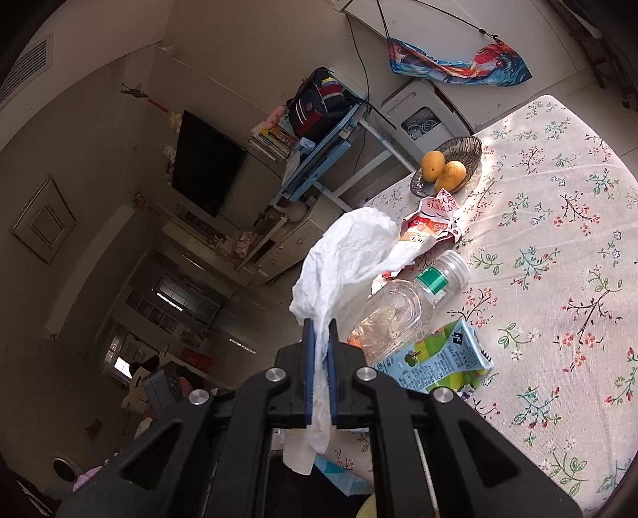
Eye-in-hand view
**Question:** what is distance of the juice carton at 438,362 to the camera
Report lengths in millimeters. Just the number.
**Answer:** 157

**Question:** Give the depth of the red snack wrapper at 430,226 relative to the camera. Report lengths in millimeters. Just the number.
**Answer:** 288

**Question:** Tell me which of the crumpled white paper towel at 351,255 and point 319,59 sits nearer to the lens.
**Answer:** crumpled white paper towel at 351,255

